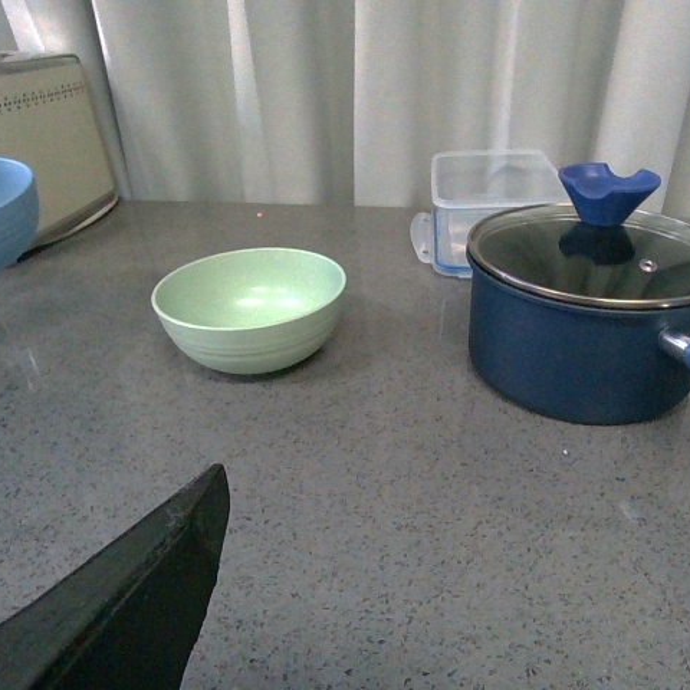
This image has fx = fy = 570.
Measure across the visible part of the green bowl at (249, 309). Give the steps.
Physical size ≈ 12.7 cm
Edge pixels: (155, 310), (341, 310)
Size in pixels = 341 − 155 = 186 px
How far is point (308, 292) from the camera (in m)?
0.464
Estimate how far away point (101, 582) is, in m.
0.070
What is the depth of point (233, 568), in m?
0.271
